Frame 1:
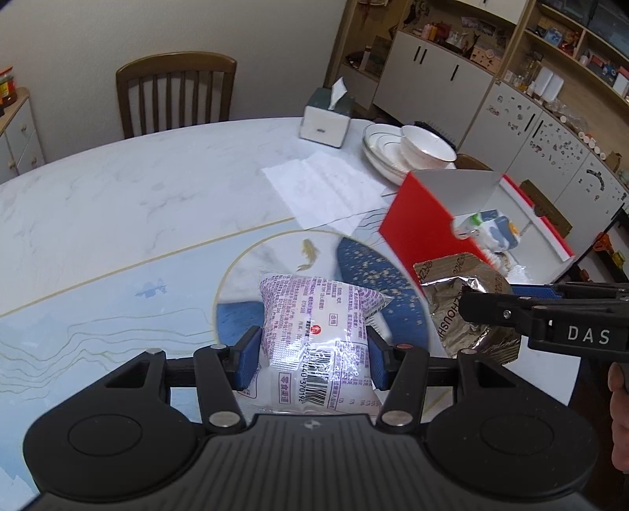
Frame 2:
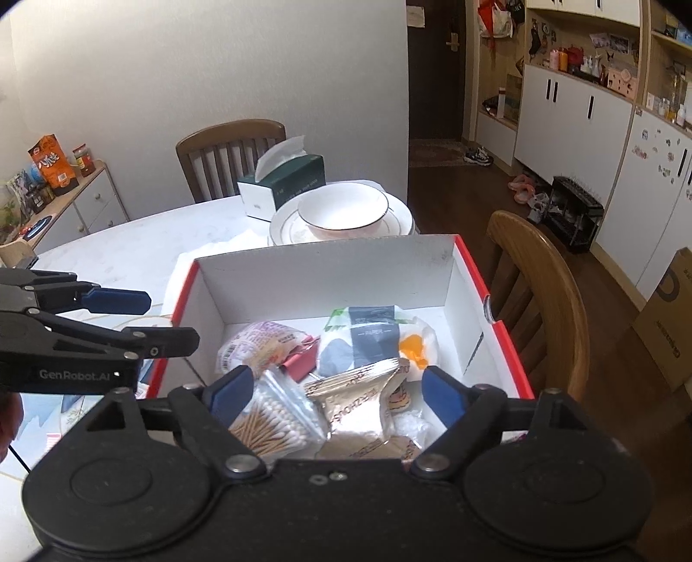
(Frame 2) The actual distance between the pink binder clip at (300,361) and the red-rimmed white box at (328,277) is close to 9.2 cm.
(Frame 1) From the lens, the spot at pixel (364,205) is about 44.5 cm away.
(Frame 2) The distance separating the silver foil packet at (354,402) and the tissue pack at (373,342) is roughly 6.2 cm.
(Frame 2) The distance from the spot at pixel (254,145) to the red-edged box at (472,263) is 108.8 cm.
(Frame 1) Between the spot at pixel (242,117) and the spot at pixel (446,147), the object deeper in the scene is the spot at pixel (242,117).
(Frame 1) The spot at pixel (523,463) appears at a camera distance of 3.6 cm.
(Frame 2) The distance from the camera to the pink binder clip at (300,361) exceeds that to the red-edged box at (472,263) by 4.4 cm.
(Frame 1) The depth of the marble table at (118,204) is 34.2 cm.
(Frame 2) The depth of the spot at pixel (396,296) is 36.7 cm.
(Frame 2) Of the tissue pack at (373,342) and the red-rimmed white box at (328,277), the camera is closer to the tissue pack.
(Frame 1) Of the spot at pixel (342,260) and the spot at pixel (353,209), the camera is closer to the spot at pixel (342,260).
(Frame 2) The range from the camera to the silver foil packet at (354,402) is 23.8 cm.
